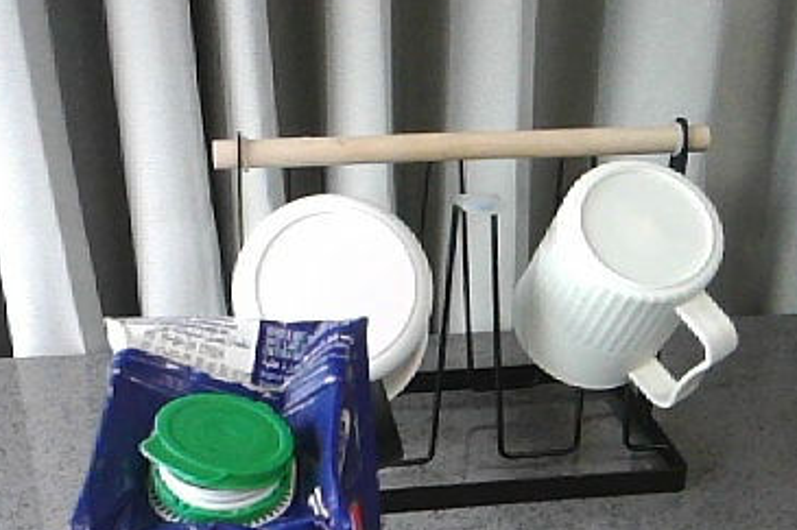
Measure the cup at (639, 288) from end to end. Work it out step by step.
True size ≈ 11.5 cm
Endpoints: (586, 387), (696, 186)
Size in pixels = √((696 - 586)² + (387 - 186)²) = 229 px
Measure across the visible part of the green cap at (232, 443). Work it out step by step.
True size ≈ 2.9 cm
Endpoints: (155, 428), (290, 455)
Size in pixels = √((290 - 155)² + (455 - 428)²) = 138 px
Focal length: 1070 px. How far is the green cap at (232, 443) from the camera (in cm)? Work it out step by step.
Distance from the camera = focal length × true size / size in pixels = 1070 × 2.9 / 138 = 22.5 cm
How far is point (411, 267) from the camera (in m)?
0.46
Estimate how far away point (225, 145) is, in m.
0.52
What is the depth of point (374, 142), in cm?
52.3
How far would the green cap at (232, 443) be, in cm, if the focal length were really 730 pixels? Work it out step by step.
Distance from the camera = focal length × true size / size in pixels = 730 × 2.9 / 138 = 15.3 cm
